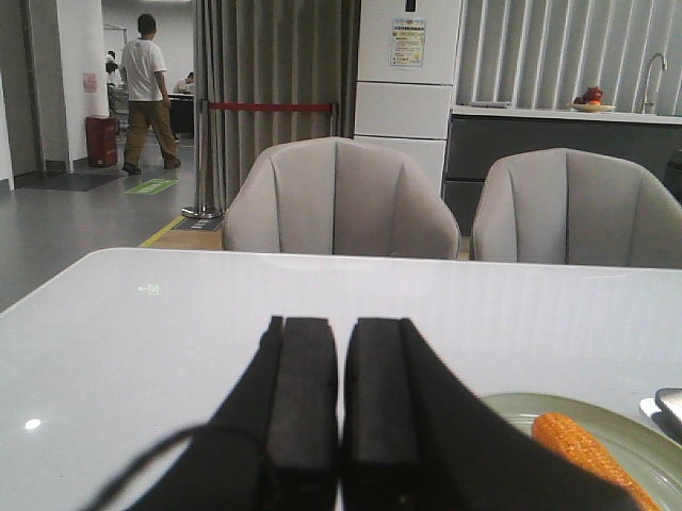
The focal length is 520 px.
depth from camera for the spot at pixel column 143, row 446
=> 0.407 metres
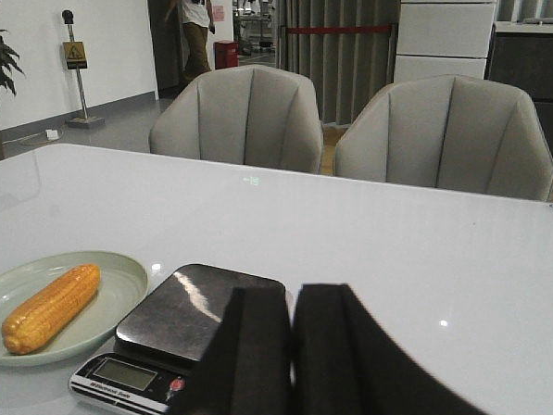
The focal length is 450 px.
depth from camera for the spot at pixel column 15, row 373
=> 0.446 metres
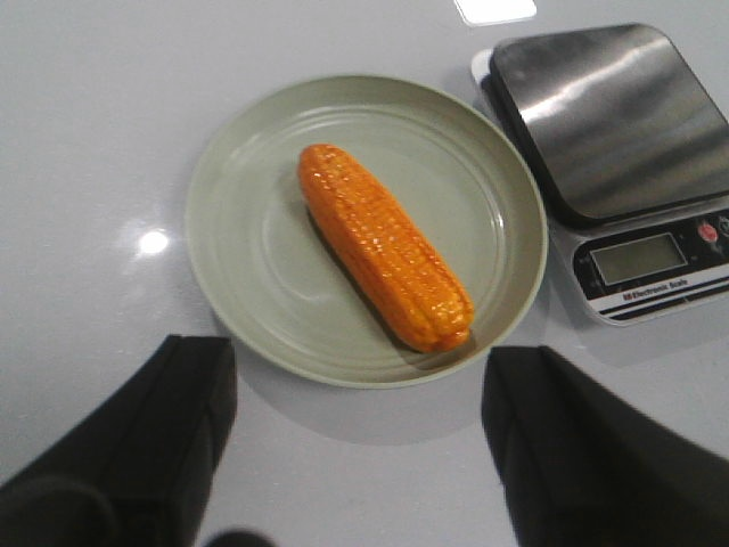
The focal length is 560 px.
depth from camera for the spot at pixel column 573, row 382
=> 0.090 metres
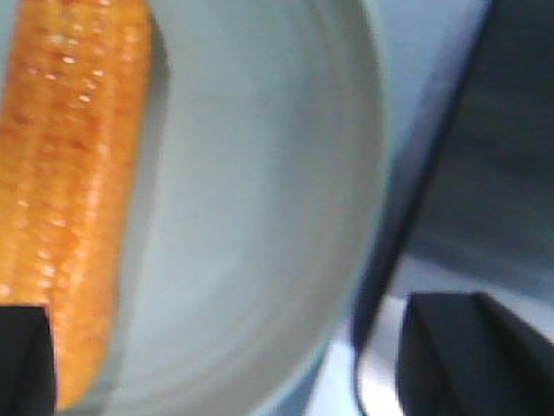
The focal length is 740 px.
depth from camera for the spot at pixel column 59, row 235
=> 0.182 metres
